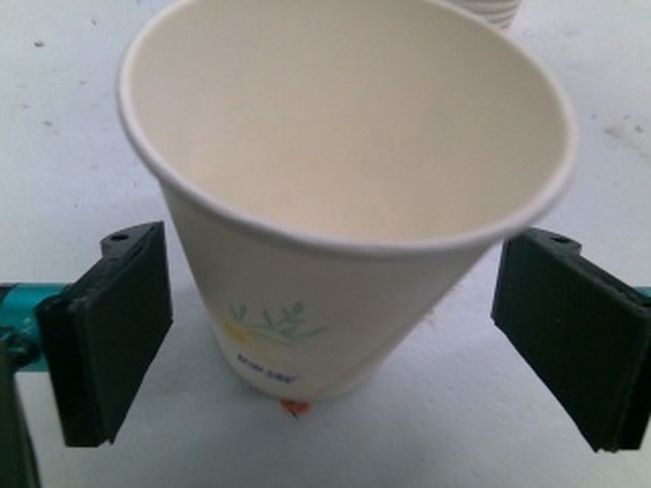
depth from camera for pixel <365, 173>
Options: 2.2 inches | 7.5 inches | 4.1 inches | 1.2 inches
4.1 inches
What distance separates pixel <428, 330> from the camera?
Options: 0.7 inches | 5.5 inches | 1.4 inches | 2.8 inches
5.5 inches
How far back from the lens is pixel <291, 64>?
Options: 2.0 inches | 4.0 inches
4.0 inches
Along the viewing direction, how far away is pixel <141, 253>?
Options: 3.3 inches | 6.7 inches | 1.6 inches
3.3 inches
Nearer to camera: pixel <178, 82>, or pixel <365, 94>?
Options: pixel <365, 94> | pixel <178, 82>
pixel <178, 82>
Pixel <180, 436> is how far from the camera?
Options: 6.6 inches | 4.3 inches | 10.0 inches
4.3 inches
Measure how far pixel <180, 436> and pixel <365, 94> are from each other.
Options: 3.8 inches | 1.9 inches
3.8 inches
